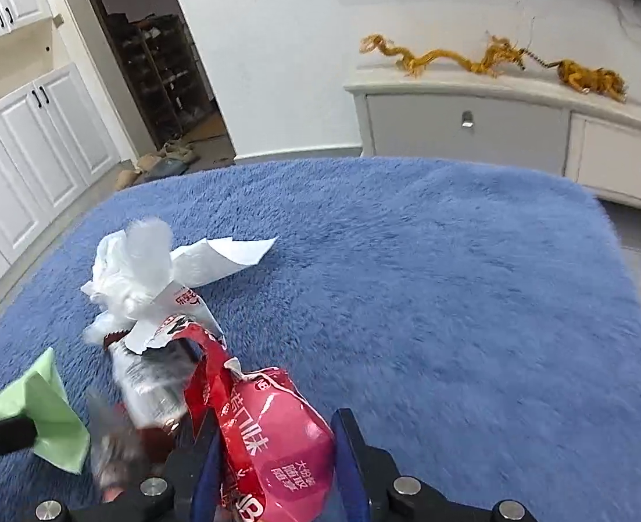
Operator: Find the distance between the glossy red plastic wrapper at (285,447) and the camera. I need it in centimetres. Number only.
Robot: 8.6
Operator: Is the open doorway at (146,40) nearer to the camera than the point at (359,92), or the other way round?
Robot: point at (359,92)
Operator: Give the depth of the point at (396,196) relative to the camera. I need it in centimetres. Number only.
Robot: 27.3
